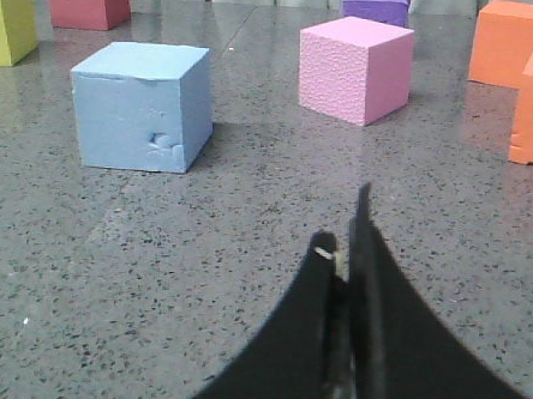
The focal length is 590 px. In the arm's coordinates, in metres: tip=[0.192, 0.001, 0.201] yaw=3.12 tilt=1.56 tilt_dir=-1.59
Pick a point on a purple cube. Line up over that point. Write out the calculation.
Purple cube: at (385, 7)
Where the gripper would land: below the picture
Offset right in the picture ≈ 0.038 m
Offset up in the picture ≈ 0.441 m
Picture right, in the arm's axes = (cos(yaw), sin(yaw)) = (cos(3.12), sin(3.12)) = (-1.000, 0.022)
Picture up, in the arm's axes = (-sin(yaw), cos(yaw)) = (-0.022, -1.000)
Move = offset right × picture right + offset up × picture up = 0.038 × (-1.000, 0.022) + 0.441 × (-0.022, -1.000) = (-0.048, -0.440) m
New position = tip + move = (0.192, 0.001) + (-0.048, -0.440) = (0.144, -0.439) m
Distance to move = √((-0.048)² + (-0.440)²) = 0.443 m
Lined up to begin with (within 0.02 m)? 0.443 ≥ 0.02, so no
